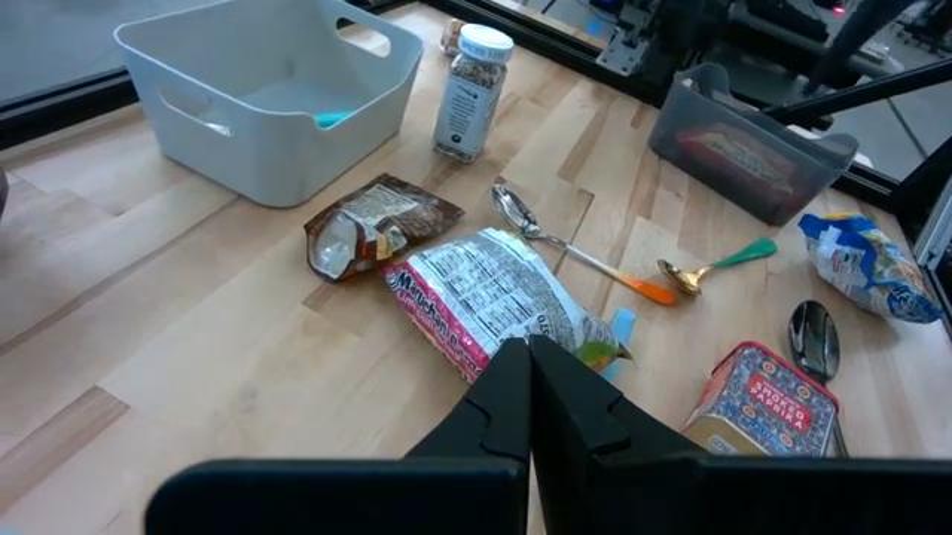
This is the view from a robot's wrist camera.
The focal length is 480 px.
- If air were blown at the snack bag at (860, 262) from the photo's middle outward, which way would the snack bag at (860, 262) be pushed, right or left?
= right
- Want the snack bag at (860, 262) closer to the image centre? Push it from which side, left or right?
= right
